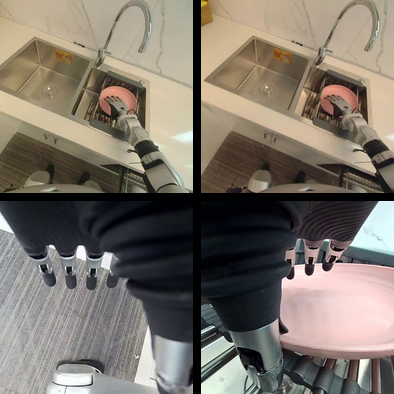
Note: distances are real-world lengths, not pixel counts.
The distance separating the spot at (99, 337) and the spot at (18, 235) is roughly 56.8 centimetres.
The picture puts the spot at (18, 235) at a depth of 8.9 centimetres.
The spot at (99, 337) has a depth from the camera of 60.9 centimetres.
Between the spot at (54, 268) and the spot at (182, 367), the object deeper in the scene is the spot at (54, 268).
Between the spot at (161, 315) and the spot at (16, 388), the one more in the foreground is the spot at (161, 315).
